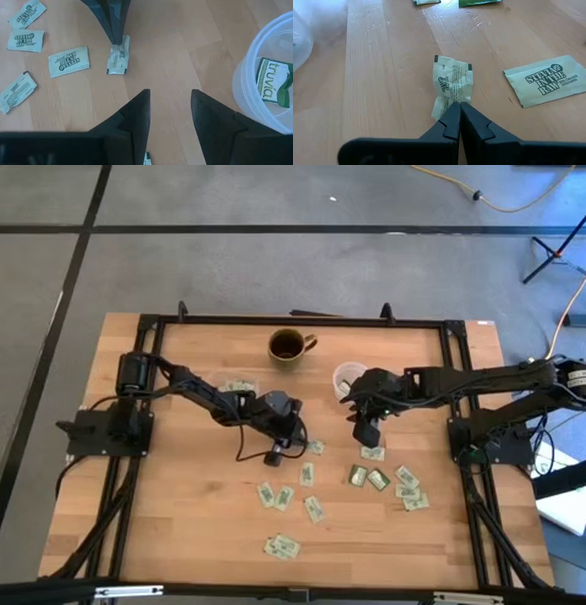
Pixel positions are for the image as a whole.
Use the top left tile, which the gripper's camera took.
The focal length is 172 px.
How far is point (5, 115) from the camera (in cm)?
24.5
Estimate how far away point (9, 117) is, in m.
0.243
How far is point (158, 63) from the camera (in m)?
0.230
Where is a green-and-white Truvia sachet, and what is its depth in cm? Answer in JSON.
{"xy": [276, 80], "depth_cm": 19.7}
